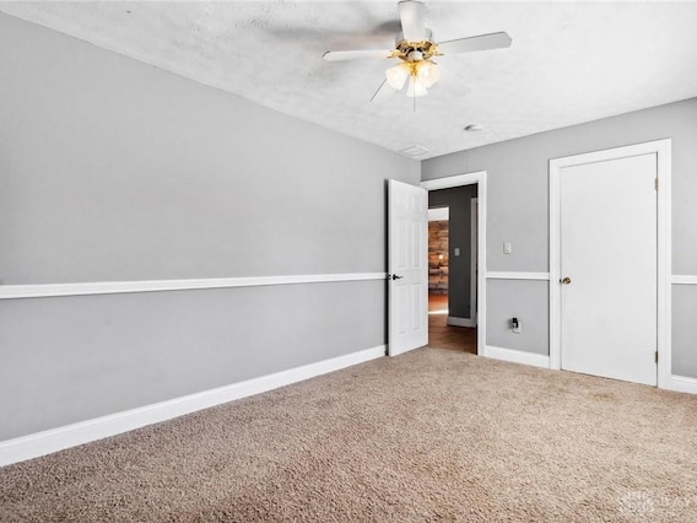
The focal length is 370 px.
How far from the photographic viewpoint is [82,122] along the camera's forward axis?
229 cm

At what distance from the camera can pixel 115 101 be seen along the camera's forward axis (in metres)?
2.41

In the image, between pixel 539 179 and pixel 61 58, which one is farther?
pixel 539 179

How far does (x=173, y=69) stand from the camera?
2606mm

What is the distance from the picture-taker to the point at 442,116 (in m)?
3.32

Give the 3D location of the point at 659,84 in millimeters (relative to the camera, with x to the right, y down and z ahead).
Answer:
(2289, -1303, 2655)

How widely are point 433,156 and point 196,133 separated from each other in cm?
286

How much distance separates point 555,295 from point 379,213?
6.59 ft

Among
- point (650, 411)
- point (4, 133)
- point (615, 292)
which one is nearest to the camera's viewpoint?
point (4, 133)

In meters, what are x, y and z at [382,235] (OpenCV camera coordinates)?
(0.39, -0.30, 4.27)

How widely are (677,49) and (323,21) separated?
2.18 metres

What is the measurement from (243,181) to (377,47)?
142cm

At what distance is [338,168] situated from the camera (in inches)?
149

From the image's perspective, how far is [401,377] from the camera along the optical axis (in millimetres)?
3407

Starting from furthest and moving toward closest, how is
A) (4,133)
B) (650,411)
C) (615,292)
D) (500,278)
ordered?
1. (500,278)
2. (615,292)
3. (650,411)
4. (4,133)

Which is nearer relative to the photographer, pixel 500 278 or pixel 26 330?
pixel 26 330

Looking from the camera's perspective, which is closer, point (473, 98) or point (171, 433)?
point (171, 433)

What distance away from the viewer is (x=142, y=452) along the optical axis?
7.08 feet

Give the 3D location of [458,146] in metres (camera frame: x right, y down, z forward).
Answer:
(1.26, -1.31, 4.21)

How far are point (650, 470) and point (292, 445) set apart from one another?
6.26ft

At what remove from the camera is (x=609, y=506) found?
5.23 ft

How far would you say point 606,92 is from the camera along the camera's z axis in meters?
2.80

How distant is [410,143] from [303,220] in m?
1.55
